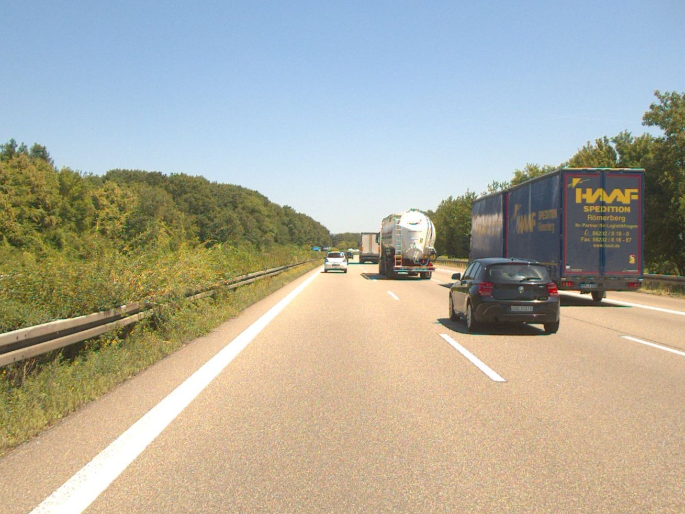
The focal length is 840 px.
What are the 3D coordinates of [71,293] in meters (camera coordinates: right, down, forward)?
(-3.49, 0.45, 10.99)

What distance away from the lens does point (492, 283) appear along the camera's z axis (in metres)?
15.0

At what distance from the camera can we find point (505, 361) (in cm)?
1209

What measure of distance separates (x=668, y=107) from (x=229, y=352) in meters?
40.5

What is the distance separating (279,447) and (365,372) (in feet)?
13.9

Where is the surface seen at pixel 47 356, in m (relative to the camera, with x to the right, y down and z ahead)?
(-3.39, 1.09, 9.83)

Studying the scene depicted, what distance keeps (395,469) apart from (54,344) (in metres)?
4.92

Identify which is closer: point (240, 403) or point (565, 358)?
point (240, 403)

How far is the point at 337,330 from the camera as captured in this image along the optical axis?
16550 millimetres

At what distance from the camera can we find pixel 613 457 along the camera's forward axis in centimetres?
637

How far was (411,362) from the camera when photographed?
11878 mm

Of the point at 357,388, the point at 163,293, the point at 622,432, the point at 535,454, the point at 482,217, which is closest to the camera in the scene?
the point at 535,454

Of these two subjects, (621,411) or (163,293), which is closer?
(621,411)

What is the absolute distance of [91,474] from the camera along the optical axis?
232 inches

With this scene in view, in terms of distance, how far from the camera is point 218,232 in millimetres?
20463

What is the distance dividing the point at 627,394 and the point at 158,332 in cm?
727

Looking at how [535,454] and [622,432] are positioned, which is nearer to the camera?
[535,454]

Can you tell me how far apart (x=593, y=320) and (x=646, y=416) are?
39.0 ft

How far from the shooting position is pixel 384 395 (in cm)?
910

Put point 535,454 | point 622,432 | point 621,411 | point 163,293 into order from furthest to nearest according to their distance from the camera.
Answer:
1. point 163,293
2. point 621,411
3. point 622,432
4. point 535,454

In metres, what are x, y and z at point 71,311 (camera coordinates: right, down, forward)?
(-3.31, 0.63, 10.39)

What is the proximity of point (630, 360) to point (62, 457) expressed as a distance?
8757 millimetres

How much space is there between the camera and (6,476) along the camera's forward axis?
5831 millimetres
